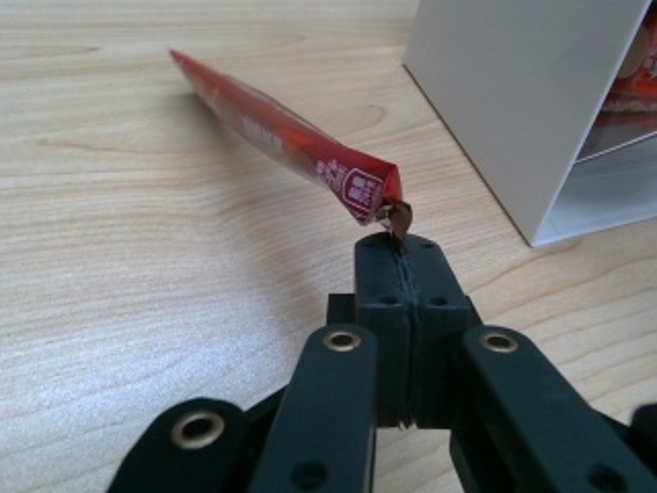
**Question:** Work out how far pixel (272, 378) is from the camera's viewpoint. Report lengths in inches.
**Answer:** 5.1 in.

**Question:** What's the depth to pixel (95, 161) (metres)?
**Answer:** 0.165 m.

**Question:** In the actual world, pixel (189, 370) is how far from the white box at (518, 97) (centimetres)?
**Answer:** 14.8 cm.

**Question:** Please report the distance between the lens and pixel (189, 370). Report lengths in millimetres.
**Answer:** 126 mm.

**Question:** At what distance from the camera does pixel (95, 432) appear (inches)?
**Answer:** 4.5 in.

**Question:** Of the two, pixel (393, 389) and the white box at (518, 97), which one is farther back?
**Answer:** The white box at (518, 97).

